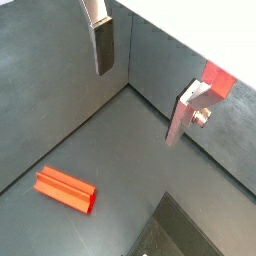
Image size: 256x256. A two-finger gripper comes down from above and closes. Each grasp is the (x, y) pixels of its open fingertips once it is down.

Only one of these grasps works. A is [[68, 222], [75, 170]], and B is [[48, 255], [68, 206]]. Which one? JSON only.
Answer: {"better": "A", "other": "finger_hits_object"}

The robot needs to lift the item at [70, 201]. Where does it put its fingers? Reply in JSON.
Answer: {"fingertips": [[58, 212], [74, 173]]}

